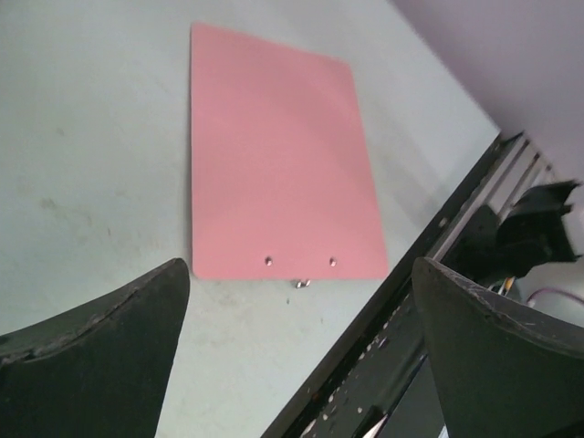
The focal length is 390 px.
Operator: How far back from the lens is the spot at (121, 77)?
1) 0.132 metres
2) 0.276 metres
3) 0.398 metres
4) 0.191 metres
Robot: 3
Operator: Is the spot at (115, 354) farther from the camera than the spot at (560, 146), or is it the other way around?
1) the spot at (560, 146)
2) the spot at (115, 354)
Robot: 1
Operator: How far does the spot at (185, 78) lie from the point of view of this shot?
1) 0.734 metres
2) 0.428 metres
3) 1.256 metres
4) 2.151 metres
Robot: 2
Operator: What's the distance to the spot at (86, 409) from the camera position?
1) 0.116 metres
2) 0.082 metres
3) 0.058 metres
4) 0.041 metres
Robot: 2
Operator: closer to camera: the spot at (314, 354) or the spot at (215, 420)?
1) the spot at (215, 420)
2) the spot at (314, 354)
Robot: 1
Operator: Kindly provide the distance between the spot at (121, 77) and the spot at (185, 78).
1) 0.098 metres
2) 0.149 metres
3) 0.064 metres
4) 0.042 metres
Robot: 3
